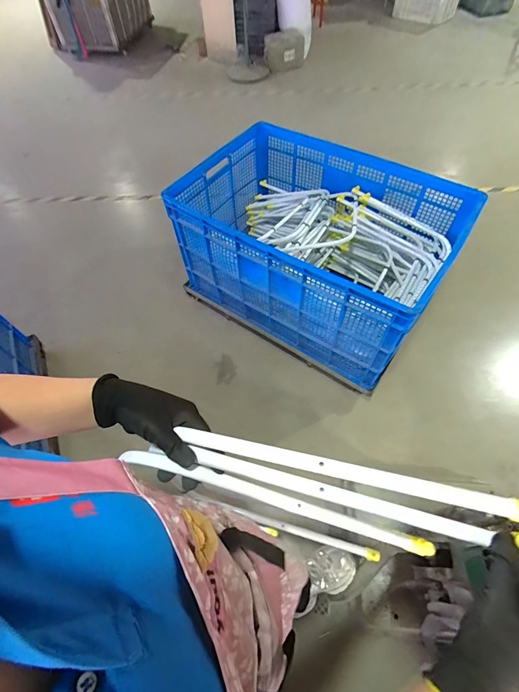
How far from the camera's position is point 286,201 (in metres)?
1.768

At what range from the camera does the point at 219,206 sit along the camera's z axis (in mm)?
1670

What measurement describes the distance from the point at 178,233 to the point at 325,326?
0.765 metres

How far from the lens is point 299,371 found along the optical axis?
1.606 meters

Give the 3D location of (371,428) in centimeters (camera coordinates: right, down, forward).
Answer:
(47.0, 34.7, 142.0)

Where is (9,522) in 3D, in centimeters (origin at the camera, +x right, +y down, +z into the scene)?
(-13.2, 9.3, 17.8)

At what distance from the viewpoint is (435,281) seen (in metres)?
1.038

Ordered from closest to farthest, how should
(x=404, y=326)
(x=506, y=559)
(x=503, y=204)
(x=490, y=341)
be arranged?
(x=506, y=559)
(x=404, y=326)
(x=490, y=341)
(x=503, y=204)

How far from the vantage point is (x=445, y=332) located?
1.587 m

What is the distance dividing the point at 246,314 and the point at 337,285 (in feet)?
2.193

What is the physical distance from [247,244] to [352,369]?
0.679 metres

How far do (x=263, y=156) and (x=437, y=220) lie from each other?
0.857m

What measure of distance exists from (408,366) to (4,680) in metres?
1.593

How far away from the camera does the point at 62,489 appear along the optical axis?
0.693 ft

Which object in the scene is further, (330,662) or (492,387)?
(492,387)

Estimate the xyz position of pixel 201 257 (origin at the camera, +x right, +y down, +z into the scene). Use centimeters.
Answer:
(-26.5, -40.1, 152.5)

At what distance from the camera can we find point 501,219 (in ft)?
7.366

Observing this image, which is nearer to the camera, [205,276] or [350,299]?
[350,299]

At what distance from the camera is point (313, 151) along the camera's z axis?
4.922 ft

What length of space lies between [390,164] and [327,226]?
336 millimetres

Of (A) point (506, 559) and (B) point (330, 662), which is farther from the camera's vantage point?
(B) point (330, 662)

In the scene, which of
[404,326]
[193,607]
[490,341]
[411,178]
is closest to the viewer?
[193,607]

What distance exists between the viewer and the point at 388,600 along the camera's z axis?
1.086m
